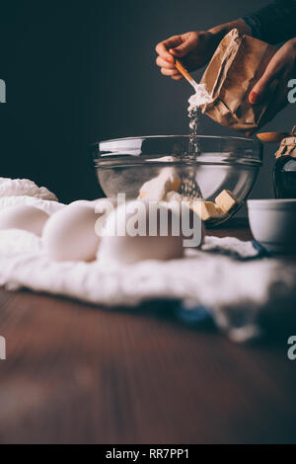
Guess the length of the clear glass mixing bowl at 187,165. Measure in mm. I'd guess 199 millimetres.
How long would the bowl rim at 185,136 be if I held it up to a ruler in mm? around 203 millimetres
